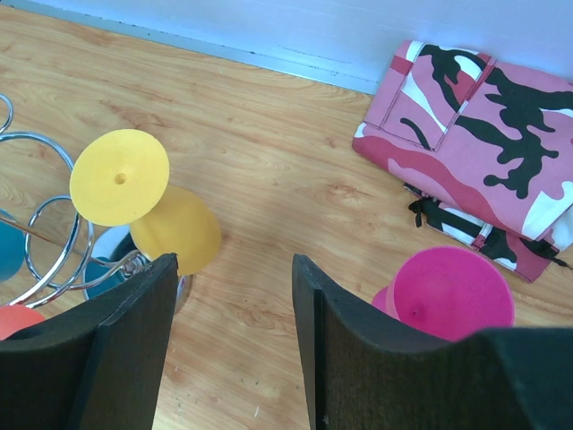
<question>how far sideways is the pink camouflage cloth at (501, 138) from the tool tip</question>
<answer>27.2 cm right</answer>
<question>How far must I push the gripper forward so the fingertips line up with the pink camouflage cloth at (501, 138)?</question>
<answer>about 24.1 cm</answer>
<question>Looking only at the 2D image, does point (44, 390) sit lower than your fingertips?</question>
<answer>yes</answer>
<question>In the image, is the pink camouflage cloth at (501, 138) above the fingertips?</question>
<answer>yes</answer>
